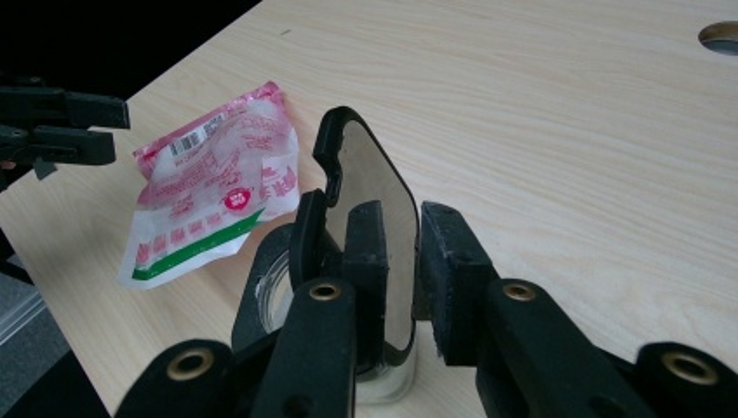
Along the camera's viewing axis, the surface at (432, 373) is 21.7 centimetres out.
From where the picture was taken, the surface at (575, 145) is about 28.5 centimetres away.
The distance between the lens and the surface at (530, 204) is 26.6 centimetres.
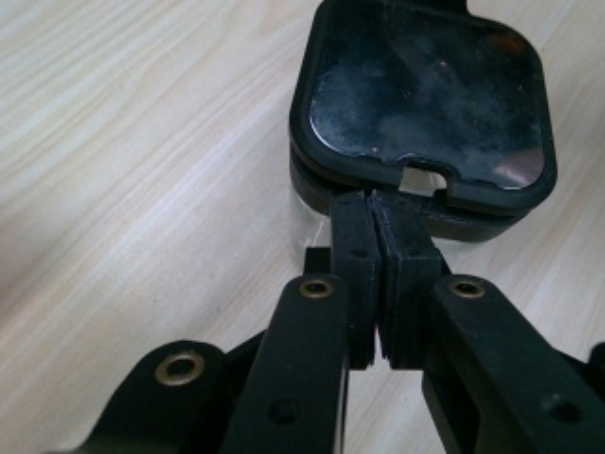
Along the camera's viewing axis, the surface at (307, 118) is 11.1 centimetres out.
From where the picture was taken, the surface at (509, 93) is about 12.0 centimetres away.
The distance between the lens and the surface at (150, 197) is 19.5 centimetres.
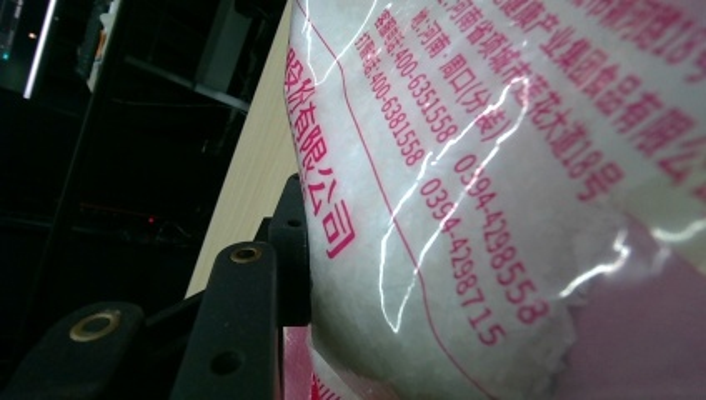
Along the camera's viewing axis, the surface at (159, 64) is 130.0 centimetres out.
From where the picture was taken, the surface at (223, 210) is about 46.9 centimetres away.
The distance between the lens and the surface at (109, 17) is 103.9 centimetres.
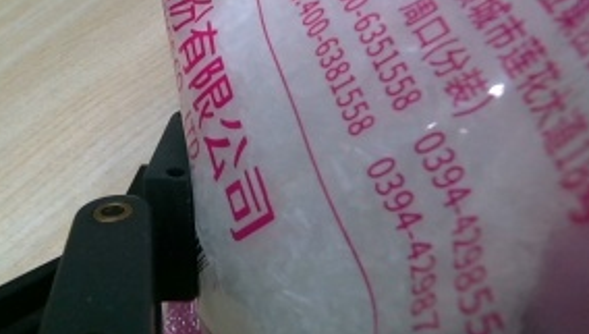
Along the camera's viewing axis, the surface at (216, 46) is 7.9 centimetres out.
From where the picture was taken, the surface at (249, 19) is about 7.7 centimetres away.
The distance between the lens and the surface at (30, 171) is 11.0 centimetres.
